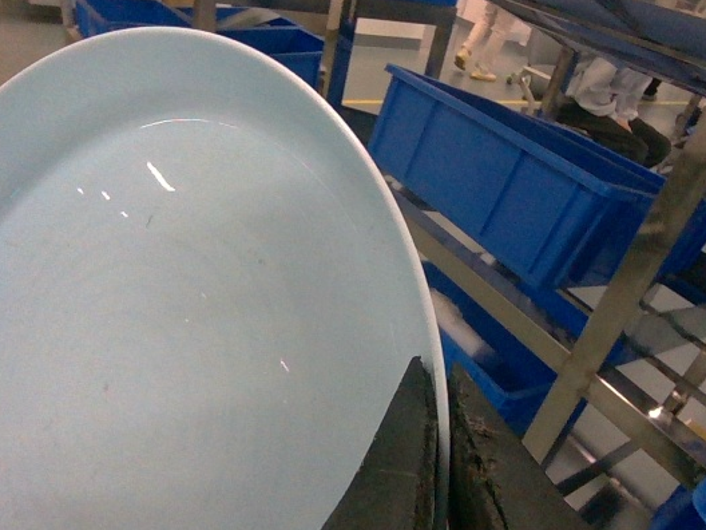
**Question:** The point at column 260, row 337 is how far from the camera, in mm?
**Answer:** 126 millimeters

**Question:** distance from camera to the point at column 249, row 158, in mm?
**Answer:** 131 millimeters

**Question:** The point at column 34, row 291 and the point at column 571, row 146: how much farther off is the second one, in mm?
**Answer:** 870 millimeters

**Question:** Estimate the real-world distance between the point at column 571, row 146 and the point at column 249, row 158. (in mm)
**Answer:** 1020 millimeters

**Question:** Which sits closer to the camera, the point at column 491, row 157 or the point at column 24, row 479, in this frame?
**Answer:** the point at column 24, row 479

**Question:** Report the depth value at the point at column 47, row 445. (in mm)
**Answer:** 140 millimeters

